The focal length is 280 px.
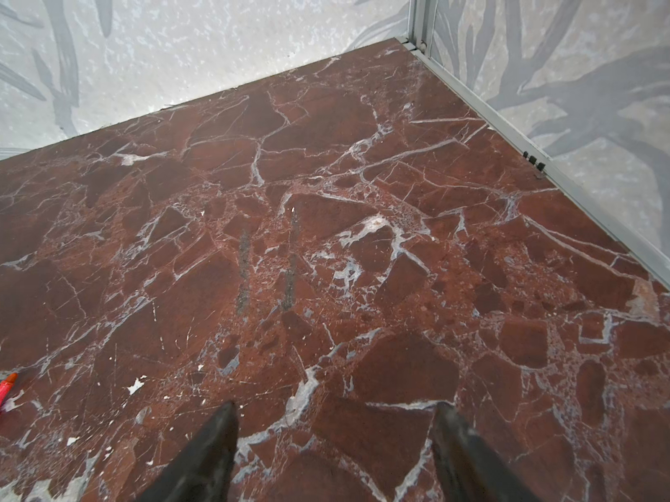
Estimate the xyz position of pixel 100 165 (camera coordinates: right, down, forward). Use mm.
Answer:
(-318, -109, 380)

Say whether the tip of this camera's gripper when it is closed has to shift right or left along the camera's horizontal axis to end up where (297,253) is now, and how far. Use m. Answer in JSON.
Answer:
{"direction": "left", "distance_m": 0.034}

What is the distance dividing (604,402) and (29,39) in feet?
2.30

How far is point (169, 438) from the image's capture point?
0.646 ft

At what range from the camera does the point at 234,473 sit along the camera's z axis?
0.18 meters

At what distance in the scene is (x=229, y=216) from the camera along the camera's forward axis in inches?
11.92

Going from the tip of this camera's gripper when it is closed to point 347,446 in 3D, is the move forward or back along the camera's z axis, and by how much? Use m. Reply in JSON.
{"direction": "forward", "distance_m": 0.089}

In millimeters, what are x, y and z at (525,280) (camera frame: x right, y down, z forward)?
(153, 23, 228)

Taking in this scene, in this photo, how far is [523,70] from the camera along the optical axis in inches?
13.97

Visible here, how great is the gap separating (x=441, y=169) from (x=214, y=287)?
256 millimetres

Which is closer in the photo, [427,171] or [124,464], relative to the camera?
[124,464]

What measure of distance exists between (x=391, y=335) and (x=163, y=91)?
1.650 ft

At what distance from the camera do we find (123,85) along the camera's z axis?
435 mm

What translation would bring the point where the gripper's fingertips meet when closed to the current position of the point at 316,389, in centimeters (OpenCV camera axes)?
(-1.1, 4.3, 10.9)

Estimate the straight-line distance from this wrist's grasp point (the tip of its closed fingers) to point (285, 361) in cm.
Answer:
13.1

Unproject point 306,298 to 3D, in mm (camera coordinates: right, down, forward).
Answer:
(-25, 38, 242)

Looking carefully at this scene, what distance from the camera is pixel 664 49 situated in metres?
0.24

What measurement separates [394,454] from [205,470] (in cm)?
14.7

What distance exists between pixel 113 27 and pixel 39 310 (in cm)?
36.4

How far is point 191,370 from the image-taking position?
220 millimetres

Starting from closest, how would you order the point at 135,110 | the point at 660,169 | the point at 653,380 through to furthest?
the point at 653,380
the point at 660,169
the point at 135,110

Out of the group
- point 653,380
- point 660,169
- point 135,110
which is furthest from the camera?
point 135,110

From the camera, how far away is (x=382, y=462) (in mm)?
177

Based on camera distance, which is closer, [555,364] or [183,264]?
[555,364]

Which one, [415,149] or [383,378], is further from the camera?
[415,149]

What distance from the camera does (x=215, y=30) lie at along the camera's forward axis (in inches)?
16.79

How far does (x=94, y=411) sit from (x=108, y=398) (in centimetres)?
1.1
